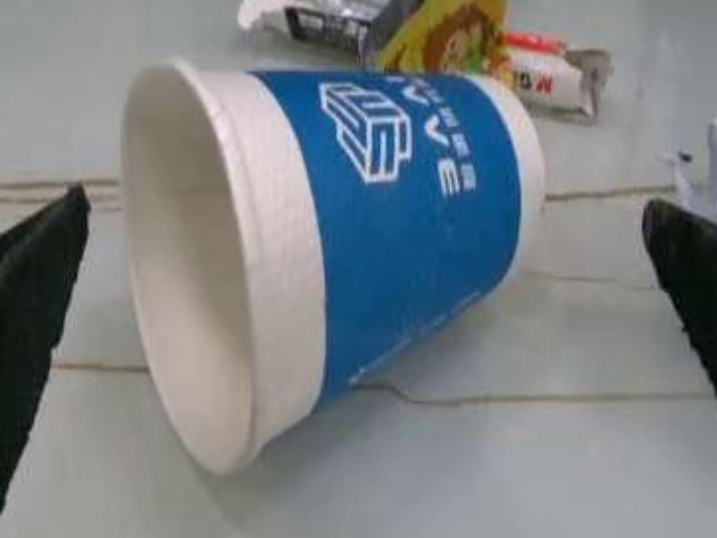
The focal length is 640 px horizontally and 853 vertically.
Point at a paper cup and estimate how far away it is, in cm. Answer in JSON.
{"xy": [321, 216], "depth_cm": 13.5}
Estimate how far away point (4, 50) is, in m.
0.37
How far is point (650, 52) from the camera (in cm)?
36.3
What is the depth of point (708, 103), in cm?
31.5
